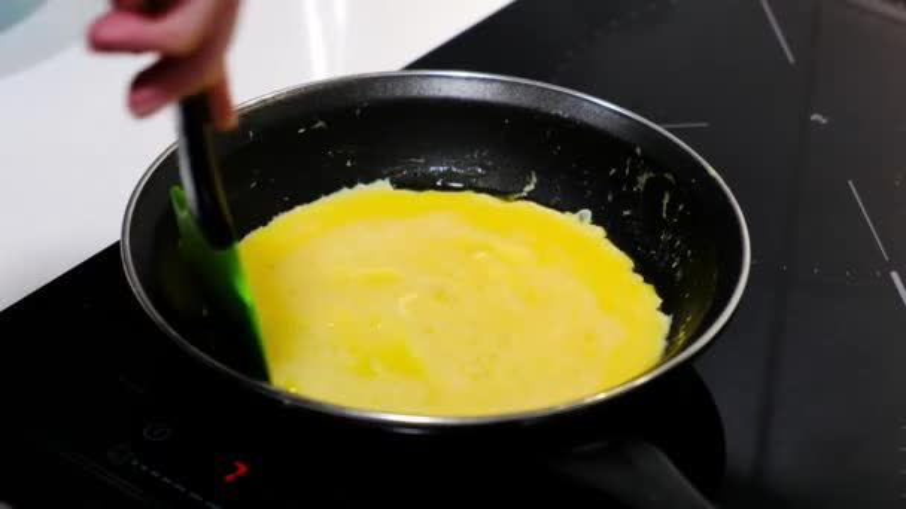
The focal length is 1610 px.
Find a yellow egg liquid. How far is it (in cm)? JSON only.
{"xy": [446, 304], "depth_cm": 73.2}
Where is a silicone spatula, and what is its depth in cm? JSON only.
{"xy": [215, 238], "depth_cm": 61.2}
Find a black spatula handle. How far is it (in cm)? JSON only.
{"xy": [203, 171], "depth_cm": 59.0}
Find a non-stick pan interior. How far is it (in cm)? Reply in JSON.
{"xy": [461, 158], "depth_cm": 82.9}
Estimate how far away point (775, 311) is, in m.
0.73
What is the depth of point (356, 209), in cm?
80.3
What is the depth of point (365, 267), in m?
0.76
